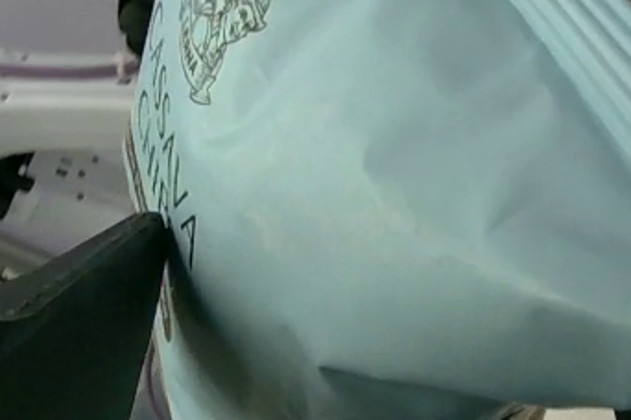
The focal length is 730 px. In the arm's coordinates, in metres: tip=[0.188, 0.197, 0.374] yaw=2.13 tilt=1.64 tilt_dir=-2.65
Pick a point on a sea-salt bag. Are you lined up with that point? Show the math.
Sea-salt bag: at (464, 205)
Spot straight below the gripper: (369, 219)
Gap right in the image ≈ 0.046 m
Gap up in the image ≈ -0.042 m
Image right, in the arm's axes = (cos(yaw), sin(yaw)) = (cos(2.13), sin(2.13)) = (-0.531, 0.848)
Image up, in the arm's axes = (-sin(yaw), cos(yaw)) = (-0.848, -0.531)
Move = gap right · image right + gap up · image up = 0.046 · (-0.531, 0.848) + (-0.042) · (-0.848, -0.531) = (0.011, 0.061) m
Target = tip + move = (0.188, 0.197) + (0.011, 0.061) = (0.199, 0.258) m
Distance to move = √(0.011² + 0.061²) = 0.062 m
Lined up (within 0.02 m)? 0.062 ≥ 0.02, so no
